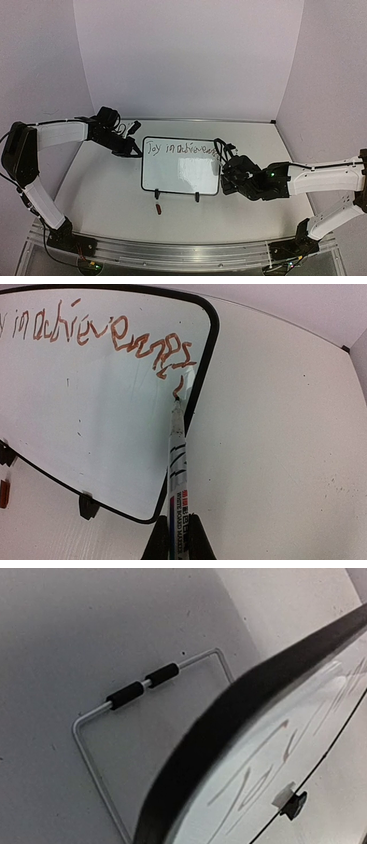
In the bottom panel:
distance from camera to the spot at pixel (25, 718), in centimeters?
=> Roughly 20.4 cm
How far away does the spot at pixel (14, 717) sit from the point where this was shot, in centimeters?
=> Roughly 20.0 cm
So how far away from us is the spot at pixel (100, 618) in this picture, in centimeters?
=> Roughly 25.6 cm
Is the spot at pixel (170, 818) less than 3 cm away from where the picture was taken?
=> No
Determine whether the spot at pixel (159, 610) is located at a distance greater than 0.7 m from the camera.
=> No
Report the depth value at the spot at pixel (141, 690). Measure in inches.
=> Roughly 10.0 in
